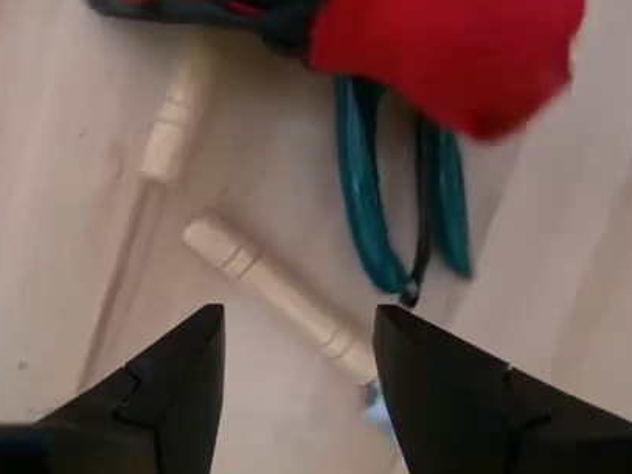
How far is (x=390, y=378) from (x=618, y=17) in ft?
0.638

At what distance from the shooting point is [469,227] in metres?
0.214

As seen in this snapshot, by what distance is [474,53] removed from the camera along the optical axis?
0.133m

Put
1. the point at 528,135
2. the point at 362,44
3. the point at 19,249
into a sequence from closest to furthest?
the point at 362,44
the point at 19,249
the point at 528,135

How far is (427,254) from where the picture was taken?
0.671 feet

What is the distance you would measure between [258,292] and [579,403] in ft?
0.444

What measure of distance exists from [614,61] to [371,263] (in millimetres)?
130

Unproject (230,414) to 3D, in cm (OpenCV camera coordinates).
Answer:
(-3.6, 7.5, 20.8)

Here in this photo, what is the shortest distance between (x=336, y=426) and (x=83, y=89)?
172 millimetres

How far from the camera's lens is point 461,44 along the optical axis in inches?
5.16

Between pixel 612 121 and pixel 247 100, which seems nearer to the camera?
pixel 247 100

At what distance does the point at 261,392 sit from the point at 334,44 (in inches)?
5.54

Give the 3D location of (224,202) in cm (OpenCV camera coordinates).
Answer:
(-3.7, -1.4, 19.8)

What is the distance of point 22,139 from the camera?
0.604ft

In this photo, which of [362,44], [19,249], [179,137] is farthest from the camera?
[19,249]

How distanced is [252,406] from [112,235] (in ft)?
0.301

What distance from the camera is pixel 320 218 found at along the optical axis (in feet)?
0.672

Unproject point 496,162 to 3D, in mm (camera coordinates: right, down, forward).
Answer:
(72, -30, 213)

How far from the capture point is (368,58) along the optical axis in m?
0.135

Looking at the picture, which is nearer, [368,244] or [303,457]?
[368,244]

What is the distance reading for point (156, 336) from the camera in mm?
200

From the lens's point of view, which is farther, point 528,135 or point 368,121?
point 528,135

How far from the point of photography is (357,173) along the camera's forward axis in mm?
182
